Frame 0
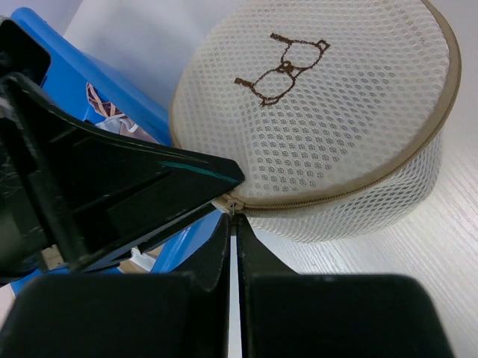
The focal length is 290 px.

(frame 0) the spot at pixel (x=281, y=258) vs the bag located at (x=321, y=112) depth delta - 0.160 metres
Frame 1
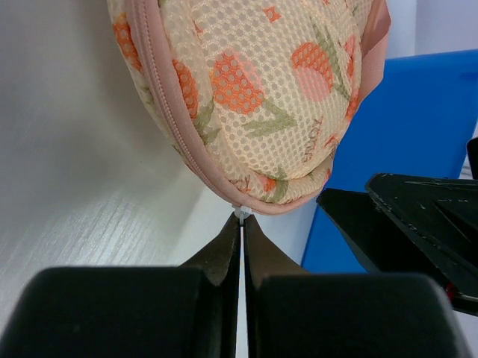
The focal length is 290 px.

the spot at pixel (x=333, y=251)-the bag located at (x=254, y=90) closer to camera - The bag located at (x=254, y=90)
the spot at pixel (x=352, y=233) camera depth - 0.202 metres
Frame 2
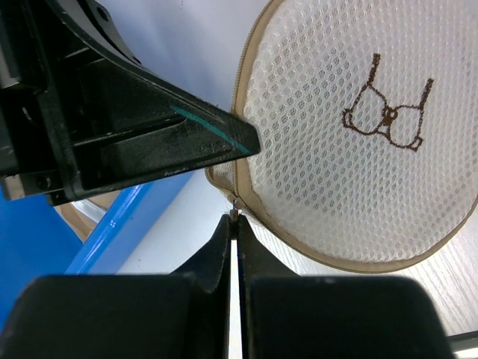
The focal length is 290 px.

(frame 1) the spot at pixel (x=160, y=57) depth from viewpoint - 0.083 metres
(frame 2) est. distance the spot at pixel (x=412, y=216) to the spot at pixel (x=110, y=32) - 0.190 metres
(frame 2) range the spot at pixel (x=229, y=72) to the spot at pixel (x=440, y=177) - 0.227 metres
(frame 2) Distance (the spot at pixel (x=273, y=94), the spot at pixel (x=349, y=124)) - 0.046 metres
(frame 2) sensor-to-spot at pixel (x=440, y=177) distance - 0.171 metres
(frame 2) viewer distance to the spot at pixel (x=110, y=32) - 0.139 metres
